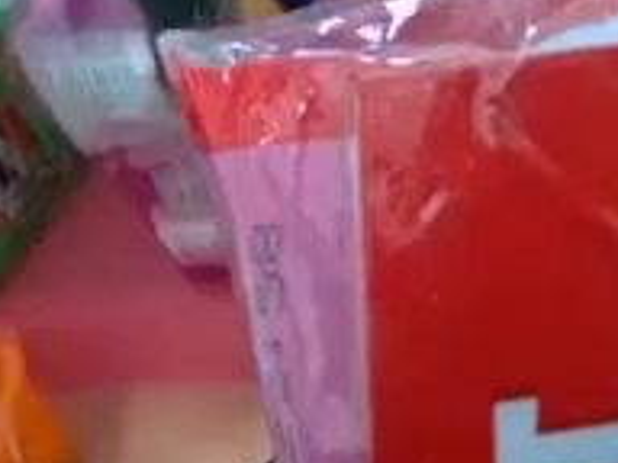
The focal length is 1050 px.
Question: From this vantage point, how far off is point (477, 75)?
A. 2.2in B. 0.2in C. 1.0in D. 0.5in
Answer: A

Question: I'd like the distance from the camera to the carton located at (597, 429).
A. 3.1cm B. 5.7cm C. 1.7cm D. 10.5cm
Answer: B

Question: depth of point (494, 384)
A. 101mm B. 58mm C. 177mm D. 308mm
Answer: B

